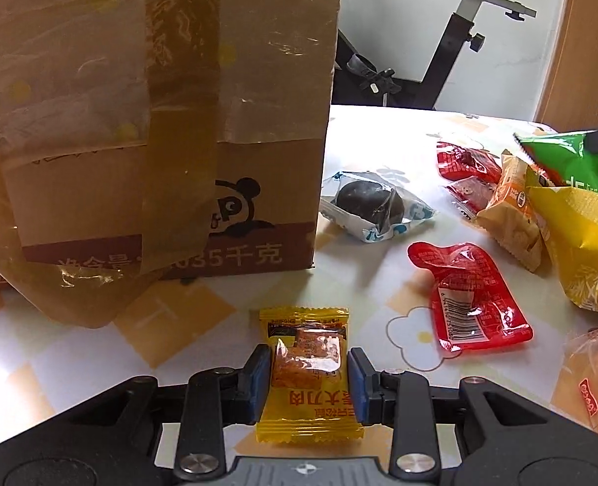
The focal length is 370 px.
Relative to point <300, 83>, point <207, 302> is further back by 5.3 centimeters.
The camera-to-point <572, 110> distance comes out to 51.2 centimeters.
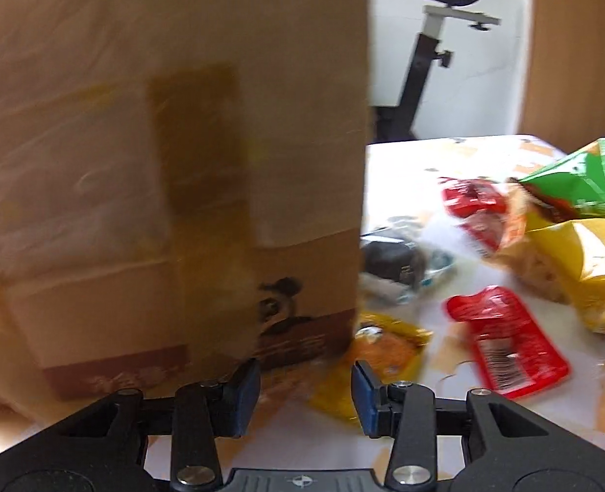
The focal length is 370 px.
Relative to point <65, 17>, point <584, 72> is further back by 38.2 centimeters.
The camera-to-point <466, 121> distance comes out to 117.1 centimeters.
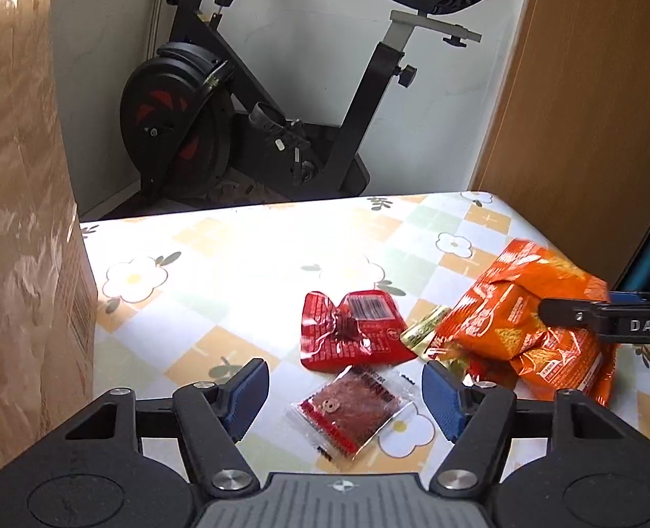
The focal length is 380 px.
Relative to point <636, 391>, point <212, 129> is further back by 78.4 centimeters.
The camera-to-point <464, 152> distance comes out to 112.4 centimeters.
